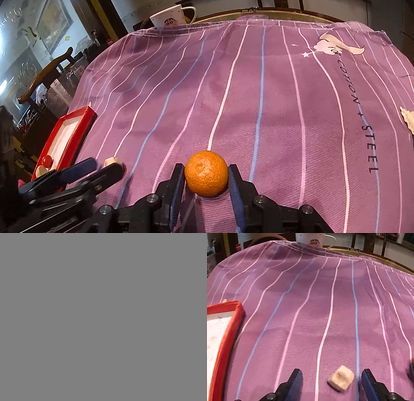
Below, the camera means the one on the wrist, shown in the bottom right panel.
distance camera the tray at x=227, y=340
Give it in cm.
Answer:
13.4 centimetres.
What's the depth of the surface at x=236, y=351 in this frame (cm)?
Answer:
14.7 centimetres.
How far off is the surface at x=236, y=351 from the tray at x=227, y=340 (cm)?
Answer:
2.3 centimetres.
